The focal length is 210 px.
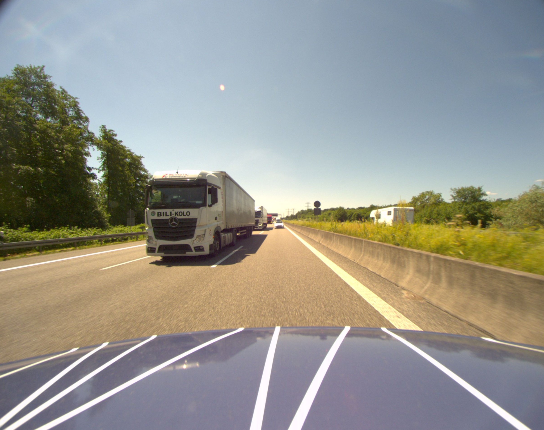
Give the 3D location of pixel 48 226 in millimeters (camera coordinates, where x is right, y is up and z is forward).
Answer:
(-23692, -1258, 22583)

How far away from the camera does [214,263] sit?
8323 millimetres

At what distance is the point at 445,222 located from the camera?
138 feet

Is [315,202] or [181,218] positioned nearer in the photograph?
[181,218]

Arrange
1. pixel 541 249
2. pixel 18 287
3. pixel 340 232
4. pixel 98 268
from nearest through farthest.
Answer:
pixel 541 249 < pixel 18 287 < pixel 98 268 < pixel 340 232

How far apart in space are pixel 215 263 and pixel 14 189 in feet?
70.0

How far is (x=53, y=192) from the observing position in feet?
68.0

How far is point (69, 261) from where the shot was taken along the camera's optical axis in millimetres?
9726

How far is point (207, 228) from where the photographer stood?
8.29m

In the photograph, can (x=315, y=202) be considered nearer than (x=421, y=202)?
Yes

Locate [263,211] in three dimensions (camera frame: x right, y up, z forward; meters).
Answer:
(-1.36, 0.49, 35.35)

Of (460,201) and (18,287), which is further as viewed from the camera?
(460,201)

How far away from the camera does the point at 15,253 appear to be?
12.3 metres

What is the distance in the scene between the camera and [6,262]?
10075mm

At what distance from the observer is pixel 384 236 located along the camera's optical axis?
7.38 meters

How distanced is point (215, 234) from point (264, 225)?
26284 millimetres

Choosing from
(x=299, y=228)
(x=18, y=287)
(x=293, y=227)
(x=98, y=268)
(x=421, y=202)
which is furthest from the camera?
(x=421, y=202)

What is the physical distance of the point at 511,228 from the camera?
79.5ft

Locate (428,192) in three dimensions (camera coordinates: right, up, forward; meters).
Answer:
(52.21, 7.56, 67.40)

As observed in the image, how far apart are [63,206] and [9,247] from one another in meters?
17.4

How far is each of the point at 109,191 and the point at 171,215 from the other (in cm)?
3659

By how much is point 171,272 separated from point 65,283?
2711mm

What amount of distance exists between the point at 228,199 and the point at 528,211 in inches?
1361
